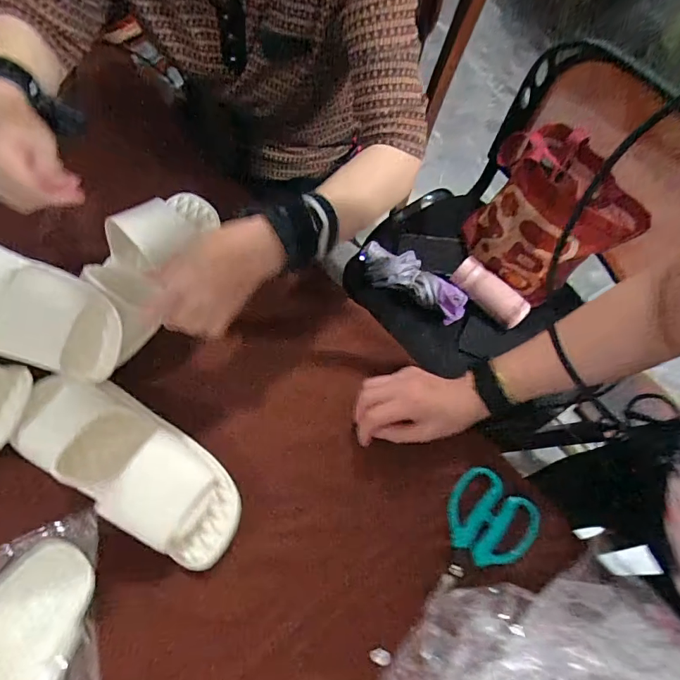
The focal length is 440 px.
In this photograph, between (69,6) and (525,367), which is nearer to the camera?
(525,367)

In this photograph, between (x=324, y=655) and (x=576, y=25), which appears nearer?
(x=324, y=655)

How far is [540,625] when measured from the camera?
0.399m

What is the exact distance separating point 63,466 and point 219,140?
1.814ft

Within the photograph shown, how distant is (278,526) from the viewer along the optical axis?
1.511 feet

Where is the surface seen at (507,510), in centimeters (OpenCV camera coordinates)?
(17.4, 17.7, 45.7)

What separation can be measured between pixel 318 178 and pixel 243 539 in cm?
64.9

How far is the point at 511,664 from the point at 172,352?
45.4 centimetres

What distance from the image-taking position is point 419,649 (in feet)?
1.332

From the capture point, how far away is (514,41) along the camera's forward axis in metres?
1.769

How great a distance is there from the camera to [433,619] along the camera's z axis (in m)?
0.417

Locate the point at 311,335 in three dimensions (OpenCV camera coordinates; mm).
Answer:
(-33, -5, 514)

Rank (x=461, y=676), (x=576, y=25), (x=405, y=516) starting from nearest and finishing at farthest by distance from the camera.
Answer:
(x=461, y=676), (x=405, y=516), (x=576, y=25)

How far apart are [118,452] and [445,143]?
4.810ft

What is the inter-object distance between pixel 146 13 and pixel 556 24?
1.943 m

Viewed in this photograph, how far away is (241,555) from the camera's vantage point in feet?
1.477

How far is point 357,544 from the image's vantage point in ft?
1.499

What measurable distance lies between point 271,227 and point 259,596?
0.366 metres

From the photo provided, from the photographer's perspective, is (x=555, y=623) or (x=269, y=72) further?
(x=269, y=72)

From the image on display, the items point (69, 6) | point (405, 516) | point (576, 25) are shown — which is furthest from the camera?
point (576, 25)

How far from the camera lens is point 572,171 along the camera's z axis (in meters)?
0.734

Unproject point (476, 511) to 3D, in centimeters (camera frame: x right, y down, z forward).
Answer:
(14.2, 17.8, 45.6)

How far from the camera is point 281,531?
0.459 metres
